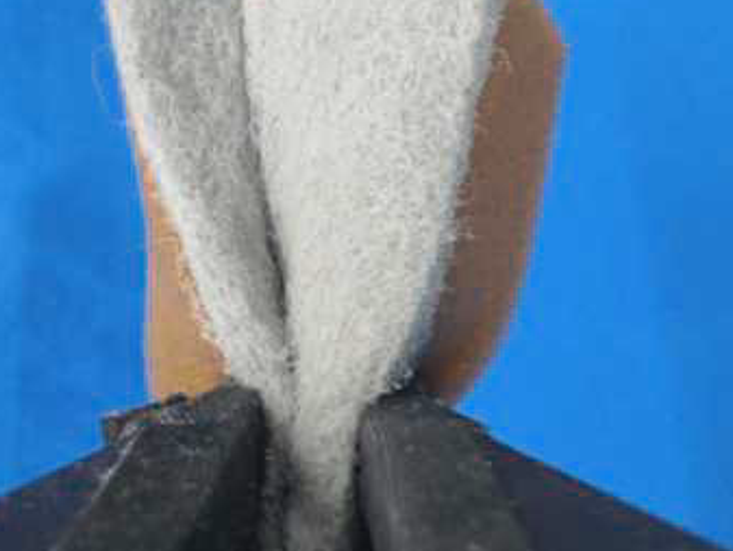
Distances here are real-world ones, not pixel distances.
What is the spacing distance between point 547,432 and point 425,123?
0.557 ft

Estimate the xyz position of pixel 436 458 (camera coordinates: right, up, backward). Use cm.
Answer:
(0.5, -1.4, -11.0)

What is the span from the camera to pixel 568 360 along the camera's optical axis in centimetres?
31.8

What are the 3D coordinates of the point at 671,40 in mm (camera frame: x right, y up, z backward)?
(75, 58, -354)

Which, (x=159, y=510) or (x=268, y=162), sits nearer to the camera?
(x=159, y=510)

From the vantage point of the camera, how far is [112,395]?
12.28 inches

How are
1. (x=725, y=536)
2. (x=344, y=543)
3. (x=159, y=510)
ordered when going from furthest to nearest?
(x=725, y=536) > (x=344, y=543) > (x=159, y=510)

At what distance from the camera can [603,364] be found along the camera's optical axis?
31.8 centimetres

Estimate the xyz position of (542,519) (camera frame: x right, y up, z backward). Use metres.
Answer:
(0.012, -0.016, -0.094)

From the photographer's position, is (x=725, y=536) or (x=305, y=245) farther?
(x=725, y=536)

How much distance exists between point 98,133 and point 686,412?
0.152 m

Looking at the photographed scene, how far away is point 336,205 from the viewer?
15.3 centimetres

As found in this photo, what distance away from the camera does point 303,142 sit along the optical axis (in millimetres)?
157

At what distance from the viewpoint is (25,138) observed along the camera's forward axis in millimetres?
339

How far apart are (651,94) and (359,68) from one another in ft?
0.674

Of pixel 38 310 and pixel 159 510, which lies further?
pixel 38 310

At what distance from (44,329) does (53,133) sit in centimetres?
5.1

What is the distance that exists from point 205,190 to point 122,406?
164 millimetres

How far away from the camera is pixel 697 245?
33.1 centimetres

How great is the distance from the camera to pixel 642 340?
0.321 metres

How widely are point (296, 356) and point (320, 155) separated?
0.022 m

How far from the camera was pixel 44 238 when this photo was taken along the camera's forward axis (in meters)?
0.328

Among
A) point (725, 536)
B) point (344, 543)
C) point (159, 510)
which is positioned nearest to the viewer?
point (159, 510)
